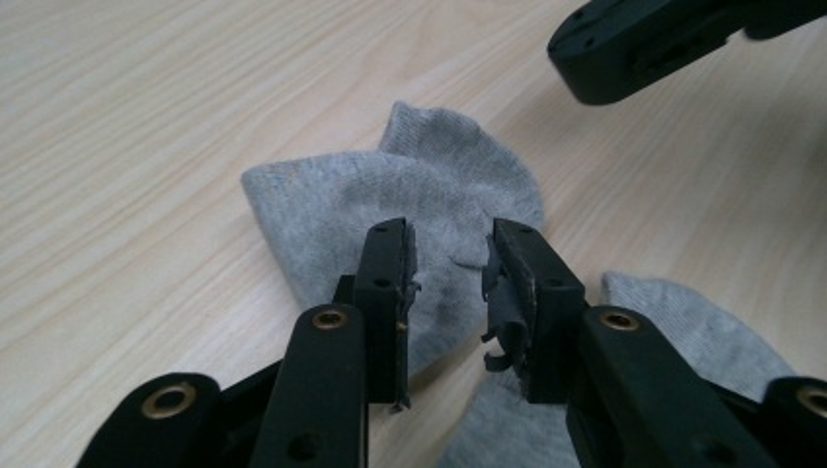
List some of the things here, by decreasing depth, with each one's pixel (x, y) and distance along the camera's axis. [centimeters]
- gray sock: [439, 170], 14.7 cm
- gray sock: [500, 428], 11.7 cm

